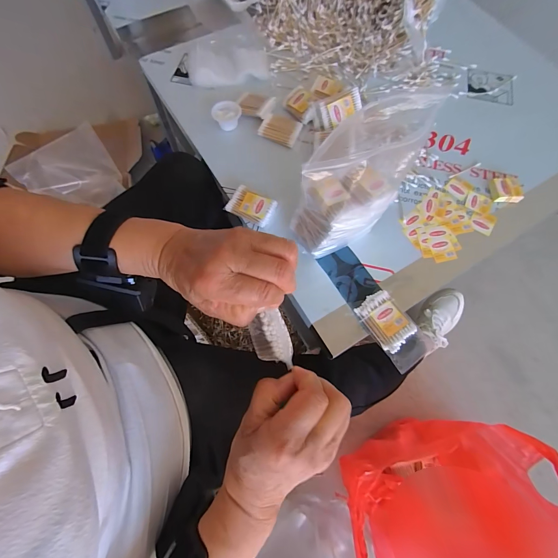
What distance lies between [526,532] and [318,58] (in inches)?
41.23

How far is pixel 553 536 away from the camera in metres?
0.575

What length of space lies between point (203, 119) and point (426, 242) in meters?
0.475

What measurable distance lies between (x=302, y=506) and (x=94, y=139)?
4.174 ft

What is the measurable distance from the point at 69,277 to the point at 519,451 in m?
0.891

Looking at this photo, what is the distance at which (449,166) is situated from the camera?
0.565m

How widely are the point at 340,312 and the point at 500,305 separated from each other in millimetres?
763

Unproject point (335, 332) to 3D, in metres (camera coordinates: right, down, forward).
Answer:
(0.085, 0.079, 0.457)

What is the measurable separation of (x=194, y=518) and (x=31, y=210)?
28.5cm

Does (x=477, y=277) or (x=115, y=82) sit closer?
(x=477, y=277)

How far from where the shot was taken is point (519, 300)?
3.103ft

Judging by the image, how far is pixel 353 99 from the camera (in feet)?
1.823

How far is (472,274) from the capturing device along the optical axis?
0.981m

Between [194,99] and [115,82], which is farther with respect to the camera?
[115,82]

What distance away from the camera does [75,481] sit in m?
0.158

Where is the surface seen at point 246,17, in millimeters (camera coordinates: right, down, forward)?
(-72, -576, 671)

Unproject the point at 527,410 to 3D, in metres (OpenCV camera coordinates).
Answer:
(0.689, 0.364, 0.846)

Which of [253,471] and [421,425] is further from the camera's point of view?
[421,425]

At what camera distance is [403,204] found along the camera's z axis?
1.750 feet

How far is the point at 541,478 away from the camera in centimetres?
80.1

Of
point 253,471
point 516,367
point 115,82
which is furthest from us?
point 115,82

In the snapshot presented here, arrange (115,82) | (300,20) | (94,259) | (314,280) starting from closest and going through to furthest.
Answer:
(94,259) < (314,280) < (300,20) < (115,82)

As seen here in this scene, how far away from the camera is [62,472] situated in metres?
0.153
